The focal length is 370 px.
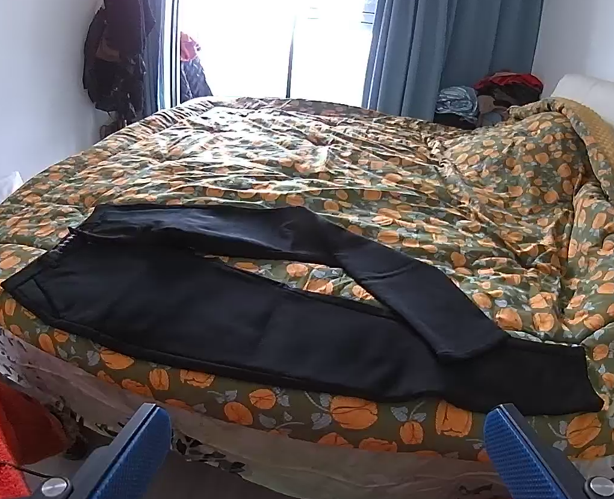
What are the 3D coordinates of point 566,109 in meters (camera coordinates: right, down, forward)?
(0.941, -0.559, 1.081)

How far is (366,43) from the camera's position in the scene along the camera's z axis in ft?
8.57

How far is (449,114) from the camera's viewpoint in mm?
2416

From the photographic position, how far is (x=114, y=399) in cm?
49.2

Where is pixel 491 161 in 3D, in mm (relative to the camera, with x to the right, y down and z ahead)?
(631, -323, 1169)

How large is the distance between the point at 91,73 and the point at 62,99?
0.33 metres

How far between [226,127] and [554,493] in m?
1.40

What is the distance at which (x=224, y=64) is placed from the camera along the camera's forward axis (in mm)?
3162

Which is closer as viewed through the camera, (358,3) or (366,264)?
(366,264)

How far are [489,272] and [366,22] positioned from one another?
2.63m

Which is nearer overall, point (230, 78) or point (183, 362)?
point (183, 362)

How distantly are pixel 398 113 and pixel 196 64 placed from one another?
2101mm

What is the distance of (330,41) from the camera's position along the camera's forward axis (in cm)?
268.0

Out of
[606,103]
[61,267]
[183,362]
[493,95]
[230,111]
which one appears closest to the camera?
[183,362]

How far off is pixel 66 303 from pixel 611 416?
2.669 feet

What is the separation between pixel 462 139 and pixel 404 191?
2.073 ft

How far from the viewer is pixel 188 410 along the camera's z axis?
429 mm

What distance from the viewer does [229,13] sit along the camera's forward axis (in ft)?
9.40

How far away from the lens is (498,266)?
0.70 meters

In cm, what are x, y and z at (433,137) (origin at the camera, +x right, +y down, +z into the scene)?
(57.5, -53.2, 161.8)

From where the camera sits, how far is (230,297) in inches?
21.26

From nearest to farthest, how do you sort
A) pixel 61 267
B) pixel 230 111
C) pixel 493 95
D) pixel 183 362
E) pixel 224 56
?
pixel 183 362, pixel 61 267, pixel 230 111, pixel 493 95, pixel 224 56
